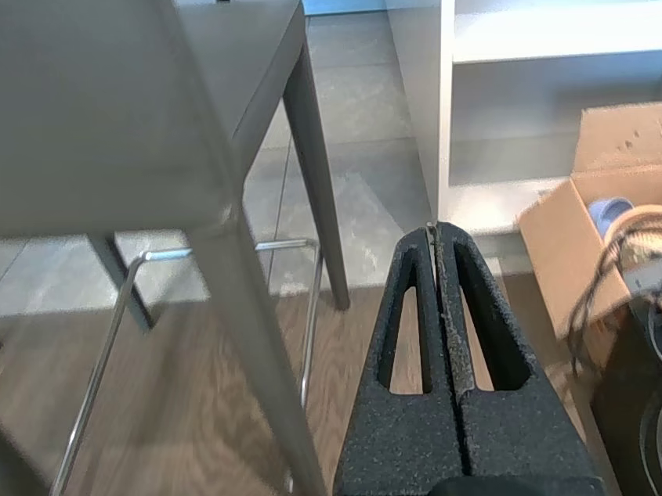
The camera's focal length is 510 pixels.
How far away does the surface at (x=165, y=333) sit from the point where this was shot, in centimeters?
Looks like 101.3cm.
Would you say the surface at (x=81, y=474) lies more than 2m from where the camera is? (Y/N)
N
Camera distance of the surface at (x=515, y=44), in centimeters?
Looks like 77.3cm.
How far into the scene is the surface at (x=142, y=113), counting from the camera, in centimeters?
The depth is 30.8cm.
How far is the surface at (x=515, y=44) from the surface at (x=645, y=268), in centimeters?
The distance is about 39.8cm.
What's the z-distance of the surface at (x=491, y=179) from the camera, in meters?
It's roughly 1.092m from the lens.
